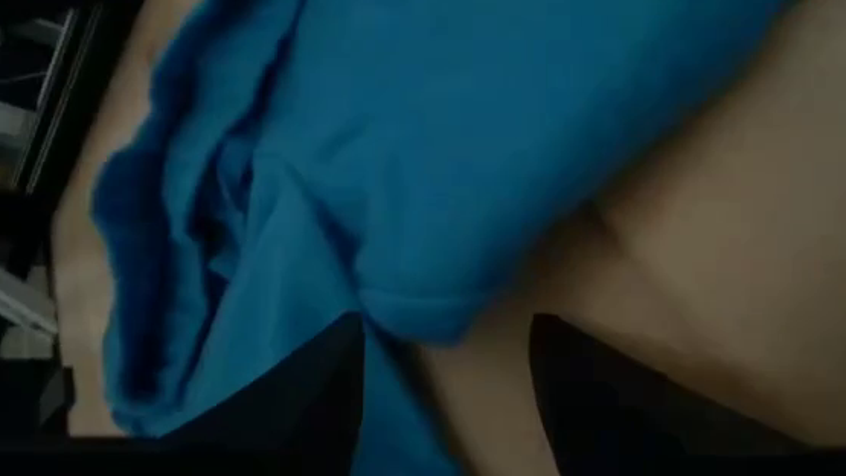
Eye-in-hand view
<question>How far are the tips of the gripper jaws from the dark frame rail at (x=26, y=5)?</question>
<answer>0.349 m</answer>
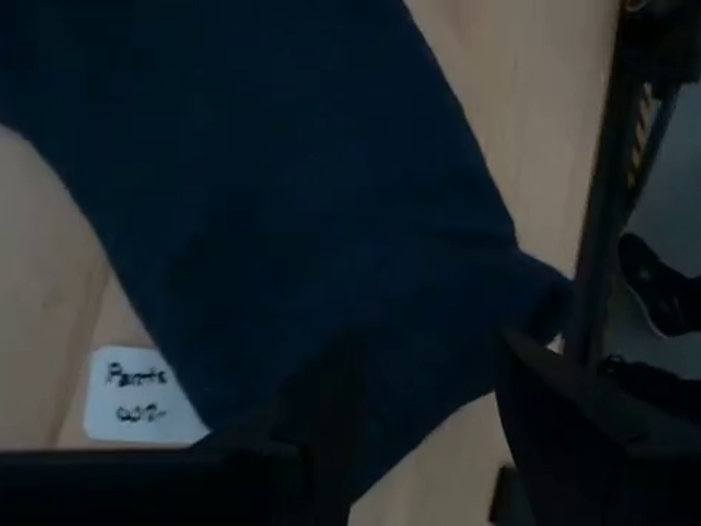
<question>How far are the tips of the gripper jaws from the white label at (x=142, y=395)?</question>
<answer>0.134 m</answer>
